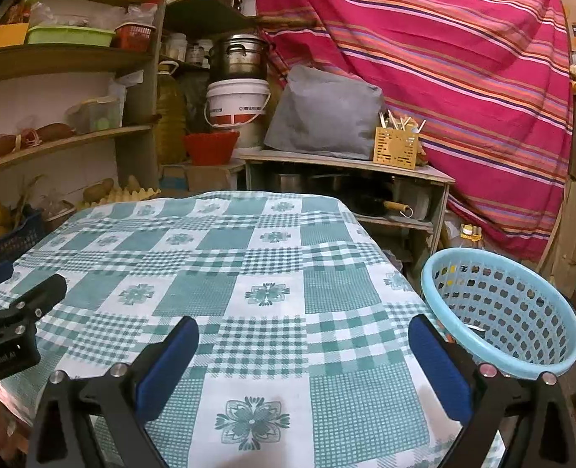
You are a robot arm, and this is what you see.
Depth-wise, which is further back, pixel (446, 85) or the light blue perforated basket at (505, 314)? Pixel (446, 85).
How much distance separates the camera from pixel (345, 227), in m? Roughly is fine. Roughly 0.44m.
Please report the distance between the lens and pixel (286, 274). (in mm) Roughly 312mm.
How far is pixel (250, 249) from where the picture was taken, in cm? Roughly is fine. Roughly 38cm.
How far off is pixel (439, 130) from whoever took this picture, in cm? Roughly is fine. Roughly 96cm.
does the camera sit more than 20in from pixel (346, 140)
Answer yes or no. Yes.
